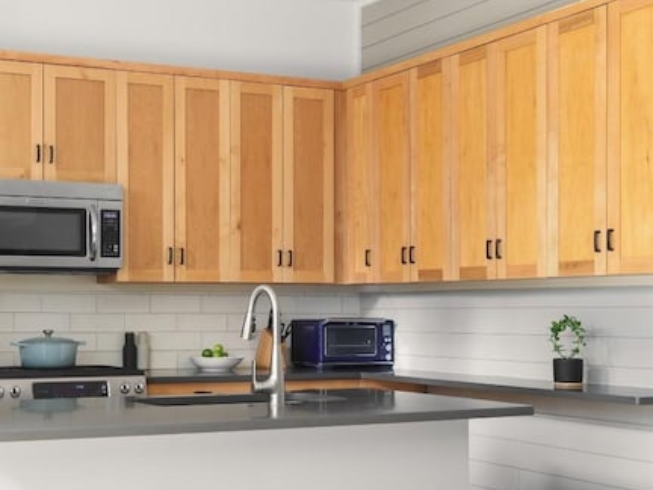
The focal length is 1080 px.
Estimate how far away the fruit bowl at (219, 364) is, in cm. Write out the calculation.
Edges: (190, 360), (243, 359)
True size ≈ 27.6 cm
Size in the image = sqrt((243 - 190)^2 + (360 - 359)^2) = 53 px
Depth = focal length * true size / size in the image = 1080 * 27.6 / 53 = 562.4 cm
